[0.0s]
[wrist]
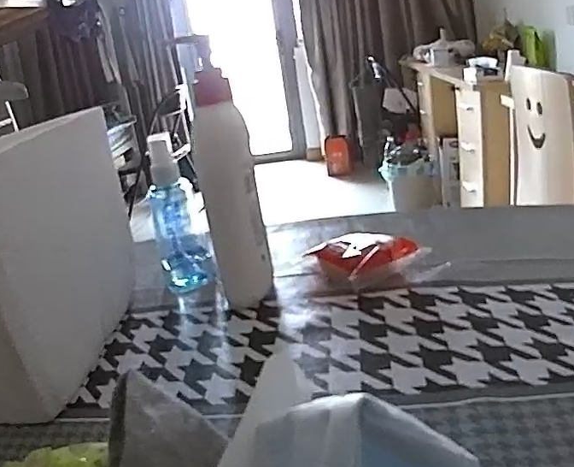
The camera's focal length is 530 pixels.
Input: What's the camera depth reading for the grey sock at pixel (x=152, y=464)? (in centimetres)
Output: Roughly 17.9 centimetres from the viewpoint.
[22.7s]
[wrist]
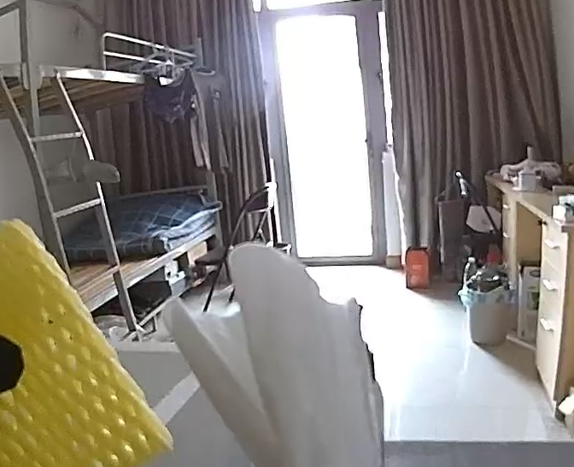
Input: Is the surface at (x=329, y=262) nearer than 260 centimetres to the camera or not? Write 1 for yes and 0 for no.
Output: 0
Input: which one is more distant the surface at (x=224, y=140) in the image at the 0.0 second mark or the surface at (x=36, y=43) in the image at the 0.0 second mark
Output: I think the surface at (x=36, y=43) in the image at the 0.0 second mark.
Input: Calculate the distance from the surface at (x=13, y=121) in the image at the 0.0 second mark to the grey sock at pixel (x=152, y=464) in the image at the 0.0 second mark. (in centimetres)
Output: Approximately 221.0 centimetres.
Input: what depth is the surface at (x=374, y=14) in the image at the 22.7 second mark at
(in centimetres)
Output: It's 368.6 centimetres away.
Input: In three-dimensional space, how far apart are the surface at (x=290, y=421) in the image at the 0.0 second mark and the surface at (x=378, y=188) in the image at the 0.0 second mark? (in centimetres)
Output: Close to 301.6 centimetres.
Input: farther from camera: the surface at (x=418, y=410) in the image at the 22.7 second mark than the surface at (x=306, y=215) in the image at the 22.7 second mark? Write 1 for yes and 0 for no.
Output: 0
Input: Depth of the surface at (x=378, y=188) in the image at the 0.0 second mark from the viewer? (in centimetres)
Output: Approximately 309.1 centimetres.
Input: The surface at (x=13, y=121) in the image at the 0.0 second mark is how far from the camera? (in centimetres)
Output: Estimated at 199.4 centimetres.
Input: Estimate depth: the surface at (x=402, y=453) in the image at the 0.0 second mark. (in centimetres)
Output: Around 14.7 centimetres.
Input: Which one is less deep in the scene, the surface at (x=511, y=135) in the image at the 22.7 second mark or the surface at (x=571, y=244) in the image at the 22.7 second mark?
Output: The surface at (x=571, y=244) in the image at the 22.7 second mark sits closer.
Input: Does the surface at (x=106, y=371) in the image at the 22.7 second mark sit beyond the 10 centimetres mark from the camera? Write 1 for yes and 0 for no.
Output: 1
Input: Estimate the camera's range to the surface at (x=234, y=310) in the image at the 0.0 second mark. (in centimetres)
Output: Looks like 38.1 centimetres.
